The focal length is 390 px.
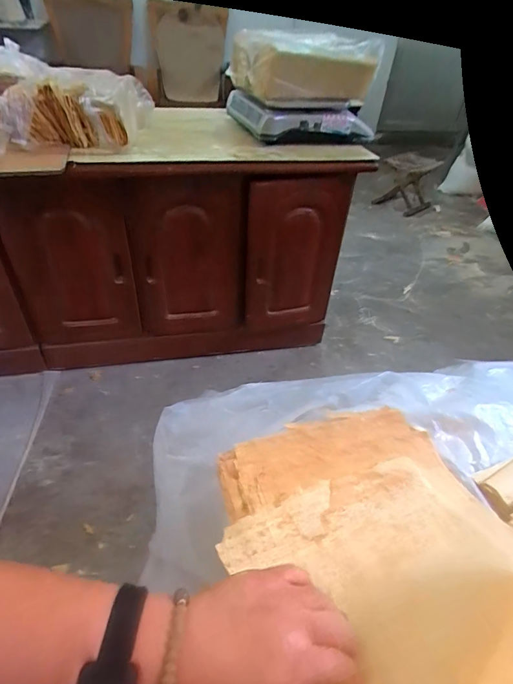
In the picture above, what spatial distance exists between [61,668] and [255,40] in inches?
41.90

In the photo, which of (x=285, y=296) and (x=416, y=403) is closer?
(x=416, y=403)

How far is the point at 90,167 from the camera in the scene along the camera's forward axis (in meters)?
0.858

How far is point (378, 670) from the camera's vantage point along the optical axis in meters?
0.325

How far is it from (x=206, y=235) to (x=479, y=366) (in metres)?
0.794

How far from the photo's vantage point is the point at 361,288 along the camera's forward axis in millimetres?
1781

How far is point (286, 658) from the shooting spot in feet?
0.906

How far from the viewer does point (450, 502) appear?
1.530 feet

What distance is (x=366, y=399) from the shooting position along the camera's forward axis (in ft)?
2.105

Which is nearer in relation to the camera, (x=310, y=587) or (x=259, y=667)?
(x=259, y=667)

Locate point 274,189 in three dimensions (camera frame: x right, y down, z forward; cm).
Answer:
(4.8, -39.8, 101.8)

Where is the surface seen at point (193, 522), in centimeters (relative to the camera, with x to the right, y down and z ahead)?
(-9.2, 26.5, 57.3)

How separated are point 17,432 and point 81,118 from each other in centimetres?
84.9

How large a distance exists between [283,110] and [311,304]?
1.910 feet

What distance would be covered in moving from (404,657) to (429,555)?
104mm

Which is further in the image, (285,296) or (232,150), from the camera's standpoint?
(285,296)

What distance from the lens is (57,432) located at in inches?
44.77

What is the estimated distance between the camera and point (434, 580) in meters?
0.380

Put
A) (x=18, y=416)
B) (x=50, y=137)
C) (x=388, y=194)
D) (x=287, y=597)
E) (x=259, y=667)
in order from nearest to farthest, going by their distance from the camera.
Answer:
1. (x=259, y=667)
2. (x=287, y=597)
3. (x=50, y=137)
4. (x=18, y=416)
5. (x=388, y=194)

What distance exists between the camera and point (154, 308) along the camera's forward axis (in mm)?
1242

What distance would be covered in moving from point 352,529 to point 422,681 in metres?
0.138

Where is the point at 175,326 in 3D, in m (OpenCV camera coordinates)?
(-0.270, -0.053, 1.299)

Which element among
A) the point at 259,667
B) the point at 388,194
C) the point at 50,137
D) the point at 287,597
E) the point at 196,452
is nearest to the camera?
the point at 259,667
